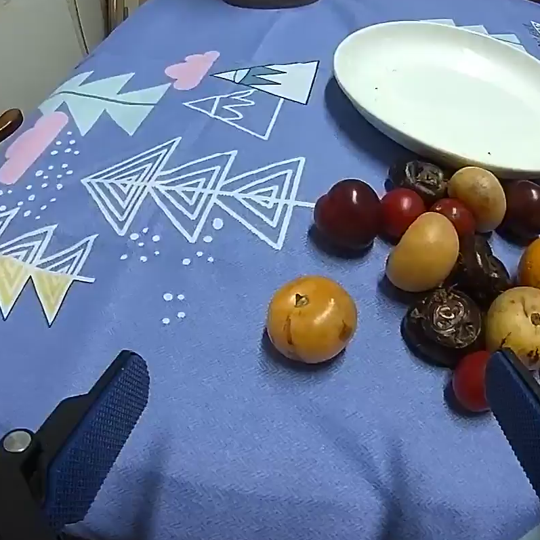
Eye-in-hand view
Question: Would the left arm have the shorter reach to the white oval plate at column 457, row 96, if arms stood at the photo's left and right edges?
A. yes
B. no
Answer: B

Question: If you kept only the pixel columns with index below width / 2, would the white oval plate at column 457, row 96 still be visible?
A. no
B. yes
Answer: A

